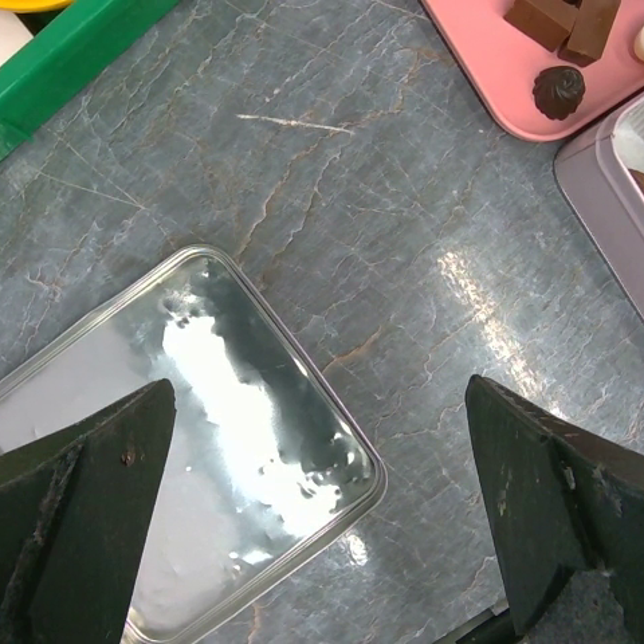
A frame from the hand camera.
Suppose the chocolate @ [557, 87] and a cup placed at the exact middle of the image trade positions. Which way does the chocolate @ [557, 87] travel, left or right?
Left.
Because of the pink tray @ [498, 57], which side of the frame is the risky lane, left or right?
Right.
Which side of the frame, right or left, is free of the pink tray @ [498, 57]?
Left.
